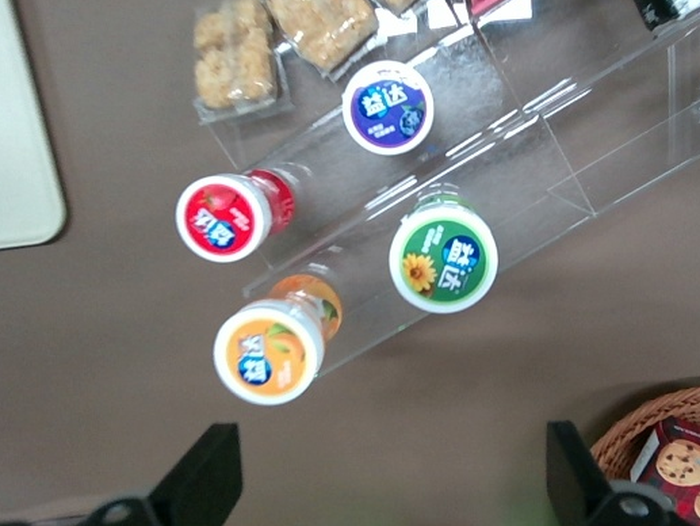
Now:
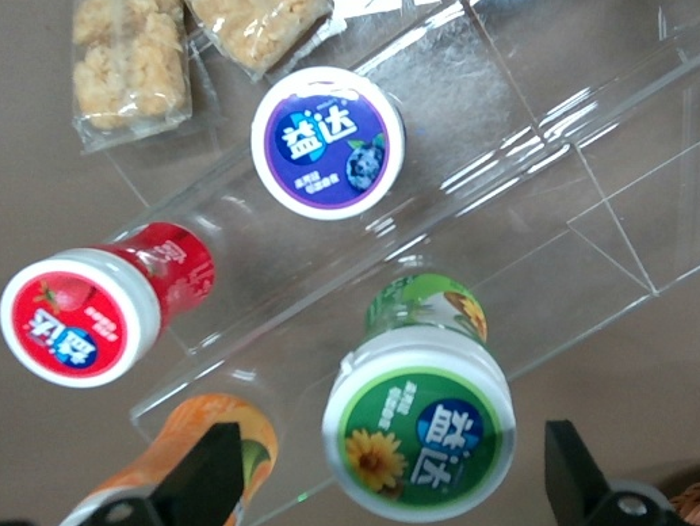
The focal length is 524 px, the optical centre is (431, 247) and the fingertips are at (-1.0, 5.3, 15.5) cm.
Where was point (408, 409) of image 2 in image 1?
[438, 241]
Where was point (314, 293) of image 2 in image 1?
[369, 208]
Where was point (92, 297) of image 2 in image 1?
[235, 201]
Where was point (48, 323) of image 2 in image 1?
[206, 217]
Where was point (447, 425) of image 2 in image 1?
[459, 251]
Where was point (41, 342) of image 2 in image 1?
[200, 230]
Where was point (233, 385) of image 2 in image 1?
[313, 271]
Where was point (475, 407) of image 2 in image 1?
[475, 241]
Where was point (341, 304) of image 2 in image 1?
[388, 216]
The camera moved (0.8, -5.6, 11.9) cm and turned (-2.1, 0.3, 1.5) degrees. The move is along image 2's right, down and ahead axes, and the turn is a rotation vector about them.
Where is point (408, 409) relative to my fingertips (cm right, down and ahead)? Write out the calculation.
In image 1: (438, 241)
Lens distortion: small
With the camera's turn undone = (438, 241) rotated by (2.1, -0.3, -1.5) degrees = (435, 222)
Parallax in y = 222 - 409 = -187 px
Pixels from centre = 222 - 247 = -25 px
Depth = (focal length * move down - pixels from centre * move ahead) / parallax = (524 * (-5.6) - (-25) * 11.9) / (-187) = (-2934.4 - (-297.5)) / (-187) = -2636.9 / (-187) = 14.1 cm
Right of the camera = (x - centre x) * depth / focal length = (408 - 431) * 14.1 / 524 = -0.6 cm
Down from the camera = (y - centre y) * depth / focal length = (409 - 247) * 14.1 / 524 = 4.4 cm
Offset = (right, down, depth) - fingertips = (-0.6, 4.4, 14.1) - (-1.0, 5.3, 15.5) = (0.4, -0.9, -1.4) cm
Would closing now pinch that exact spot? maybe
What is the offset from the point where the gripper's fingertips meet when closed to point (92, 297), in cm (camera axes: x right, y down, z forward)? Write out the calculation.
In image 1: (235, 201)
Lens distortion: small
With the camera's turn undone = (235, 201) rotated by (2.1, -0.3, -1.5) degrees = (230, 187)
Parallax in x = 230 - 92 = 138 px
Pixels from centre = 230 - 431 = -201 px
Depth = (focal length * move right - pixels from centre * move ahead) / parallax = (524 * 0.8 - (-201) * 11.9) / 138 = (419.2 - (-2391.9)) / 138 = 2811.1 / 138 = 20.4 cm
Right of the camera = (x - centre x) * depth / focal length = (92 - 431) * 20.4 / 524 = -13.2 cm
Down from the camera = (y - centre y) * depth / focal length = (297 - 247) * 20.4 / 524 = 1.9 cm
Offset = (right, down, depth) - fingertips = (-13.2, 1.9, 20.4) - (-1.0, 5.3, 15.5) = (-12.2, -3.4, 4.9) cm
Would closing now pinch that exact spot? no
